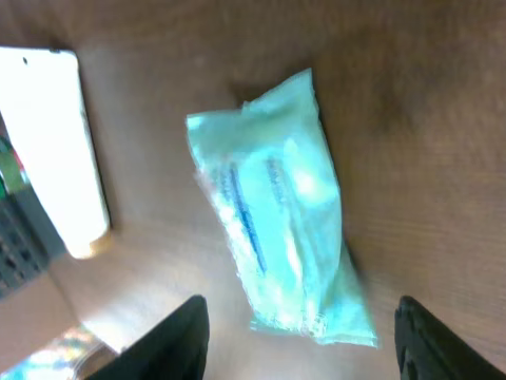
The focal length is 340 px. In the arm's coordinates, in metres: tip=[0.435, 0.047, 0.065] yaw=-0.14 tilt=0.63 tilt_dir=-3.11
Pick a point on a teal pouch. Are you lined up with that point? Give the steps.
Teal pouch: pixel (259, 151)
Spot straight below the gripper: (398, 201)
Offset right in the picture ≈ -0.053 m
Offset up in the picture ≈ 0.019 m
Picture right, in the arm's axes = (cos(yaw), sin(yaw)) = (cos(-0.14), sin(-0.14)) = (0.990, -0.140)
Picture up, in the arm's axes = (-sin(yaw), cos(yaw)) = (0.140, 0.990)
Move = offset right × picture right + offset up × picture up = -0.053 × (0.990, -0.140) + 0.019 × (0.140, 0.990) = (-0.050, 0.026) m
Goal = tip + move = (0.435, 0.047) + (-0.050, 0.026) = (0.385, 0.073) m
Length of the move = √((-0.050)² + 0.026²) = 0.056 m
Lined up (within 0.02 m)? 0.056 ≥ 0.02, so no
